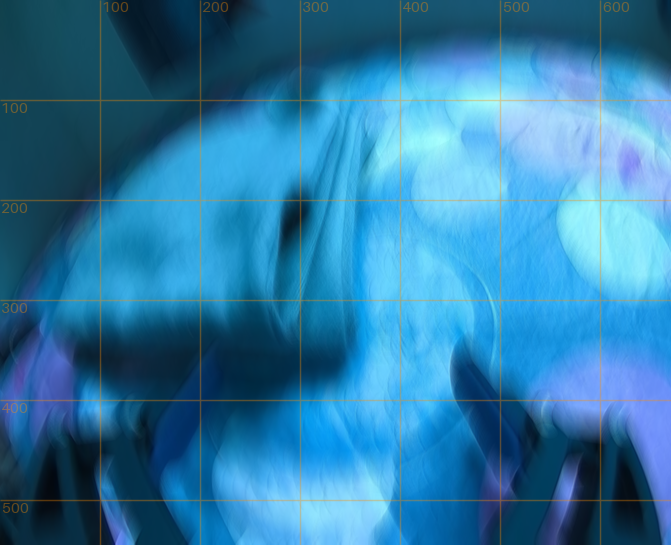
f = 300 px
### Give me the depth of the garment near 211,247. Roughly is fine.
16 cm

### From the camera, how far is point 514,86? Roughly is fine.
30 cm

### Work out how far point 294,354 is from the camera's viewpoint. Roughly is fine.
13 cm

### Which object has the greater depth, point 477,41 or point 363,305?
point 477,41

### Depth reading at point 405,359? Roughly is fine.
13 cm

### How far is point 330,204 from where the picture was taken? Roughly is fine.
17 cm

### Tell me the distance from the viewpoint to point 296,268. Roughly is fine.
14 cm

